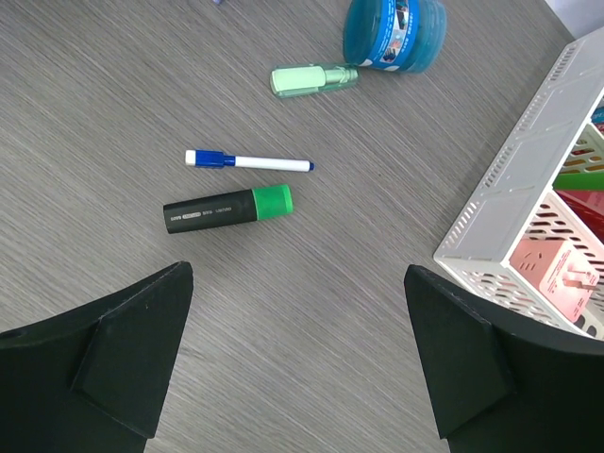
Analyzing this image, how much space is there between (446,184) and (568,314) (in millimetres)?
168

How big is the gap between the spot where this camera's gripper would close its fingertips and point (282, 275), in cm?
18.4

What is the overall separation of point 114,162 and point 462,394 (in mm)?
292

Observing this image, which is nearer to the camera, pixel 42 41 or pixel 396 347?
pixel 42 41

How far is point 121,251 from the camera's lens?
11.51 inches

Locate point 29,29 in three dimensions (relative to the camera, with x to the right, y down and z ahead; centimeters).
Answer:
(-20.8, -14.9, 27.9)

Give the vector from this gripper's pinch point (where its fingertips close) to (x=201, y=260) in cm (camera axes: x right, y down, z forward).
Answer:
(-8.3, 1.1, 16.1)

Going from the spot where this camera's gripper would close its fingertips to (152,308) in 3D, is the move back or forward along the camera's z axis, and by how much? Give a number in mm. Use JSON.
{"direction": "back", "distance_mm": 38}

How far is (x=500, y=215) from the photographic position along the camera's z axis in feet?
1.09

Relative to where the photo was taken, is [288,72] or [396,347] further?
[396,347]

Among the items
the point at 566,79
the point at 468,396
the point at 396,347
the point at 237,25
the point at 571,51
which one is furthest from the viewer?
the point at 571,51

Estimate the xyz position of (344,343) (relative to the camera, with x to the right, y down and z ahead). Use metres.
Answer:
(0.039, 0.111, 0.347)

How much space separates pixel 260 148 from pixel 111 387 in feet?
0.87

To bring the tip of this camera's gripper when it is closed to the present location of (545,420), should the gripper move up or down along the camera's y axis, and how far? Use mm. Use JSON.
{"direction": "down", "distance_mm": 17}

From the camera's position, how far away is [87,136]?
0.29 metres

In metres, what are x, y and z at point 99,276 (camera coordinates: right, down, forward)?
(-0.160, 0.040, 0.287)

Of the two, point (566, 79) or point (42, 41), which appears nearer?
point (42, 41)

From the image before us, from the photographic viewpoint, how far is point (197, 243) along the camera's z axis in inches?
12.22

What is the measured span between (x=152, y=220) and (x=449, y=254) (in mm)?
273

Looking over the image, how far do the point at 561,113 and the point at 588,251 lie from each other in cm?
13.7

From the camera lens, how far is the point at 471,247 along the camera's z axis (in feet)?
1.11

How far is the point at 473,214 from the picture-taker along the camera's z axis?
0.37 metres

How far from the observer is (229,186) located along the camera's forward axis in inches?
12.60

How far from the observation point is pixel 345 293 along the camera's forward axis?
0.35 metres

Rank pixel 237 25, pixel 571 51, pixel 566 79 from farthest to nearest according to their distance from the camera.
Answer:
pixel 571 51, pixel 566 79, pixel 237 25

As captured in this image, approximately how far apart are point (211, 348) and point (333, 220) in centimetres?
15.6

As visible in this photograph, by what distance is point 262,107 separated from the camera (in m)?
0.33
